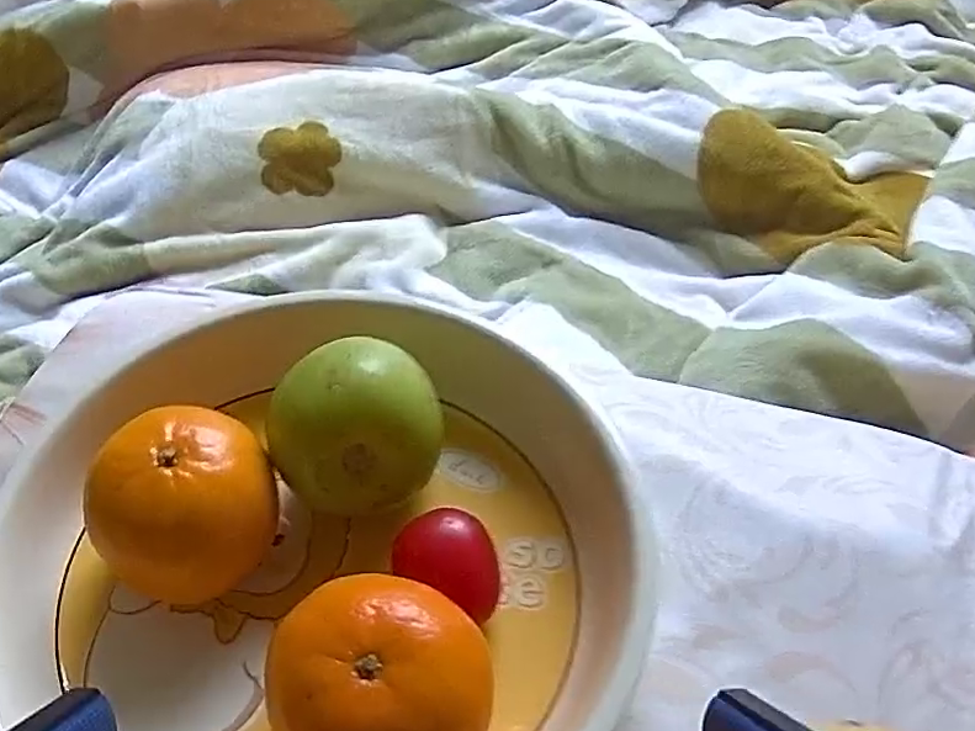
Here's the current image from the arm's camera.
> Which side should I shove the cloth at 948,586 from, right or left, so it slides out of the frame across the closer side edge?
Left
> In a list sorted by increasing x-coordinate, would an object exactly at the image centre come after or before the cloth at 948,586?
Before
